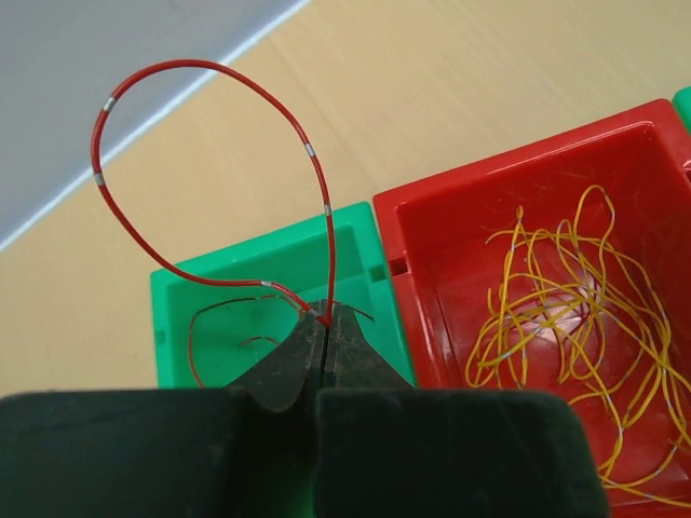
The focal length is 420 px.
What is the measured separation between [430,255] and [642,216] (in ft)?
0.335

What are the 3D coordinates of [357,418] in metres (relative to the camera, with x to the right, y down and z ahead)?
(0.001, 0.012, 0.033)

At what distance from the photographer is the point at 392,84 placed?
288mm

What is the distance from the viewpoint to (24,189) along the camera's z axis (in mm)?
351

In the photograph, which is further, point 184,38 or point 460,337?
point 184,38

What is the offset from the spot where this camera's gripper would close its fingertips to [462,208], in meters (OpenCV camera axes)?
(0.059, -0.042, 0.046)

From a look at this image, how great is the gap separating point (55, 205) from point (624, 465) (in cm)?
44.7

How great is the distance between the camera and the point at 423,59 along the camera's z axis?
285mm

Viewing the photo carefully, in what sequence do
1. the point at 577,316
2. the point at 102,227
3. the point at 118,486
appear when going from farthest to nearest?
the point at 102,227 → the point at 577,316 → the point at 118,486

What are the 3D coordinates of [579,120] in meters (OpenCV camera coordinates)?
(0.134, -0.084, 0.243)

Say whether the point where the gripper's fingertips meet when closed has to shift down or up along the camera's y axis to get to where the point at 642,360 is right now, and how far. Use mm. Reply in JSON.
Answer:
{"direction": "down", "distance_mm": 30}

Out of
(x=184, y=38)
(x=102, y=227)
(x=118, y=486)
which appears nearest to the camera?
(x=118, y=486)

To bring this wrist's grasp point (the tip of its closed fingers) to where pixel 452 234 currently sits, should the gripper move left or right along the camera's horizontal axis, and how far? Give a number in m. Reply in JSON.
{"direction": "right", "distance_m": 0.059}

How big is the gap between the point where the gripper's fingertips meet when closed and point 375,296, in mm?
33

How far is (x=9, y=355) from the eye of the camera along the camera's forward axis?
0.341 metres

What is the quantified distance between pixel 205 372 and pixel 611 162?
21.3cm

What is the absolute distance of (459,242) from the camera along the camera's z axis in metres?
0.230

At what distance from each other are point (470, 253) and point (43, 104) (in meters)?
0.317

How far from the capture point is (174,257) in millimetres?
311

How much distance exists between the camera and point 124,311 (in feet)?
1.030

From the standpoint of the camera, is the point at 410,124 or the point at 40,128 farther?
the point at 40,128

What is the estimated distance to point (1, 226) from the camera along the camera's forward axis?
1.205ft

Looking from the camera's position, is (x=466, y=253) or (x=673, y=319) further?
(x=466, y=253)

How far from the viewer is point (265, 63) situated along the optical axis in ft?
1.079

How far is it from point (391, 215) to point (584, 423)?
0.139 meters

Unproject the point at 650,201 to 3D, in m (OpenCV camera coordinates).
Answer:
(0.128, -0.027, 0.177)

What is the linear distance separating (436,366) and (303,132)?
195mm
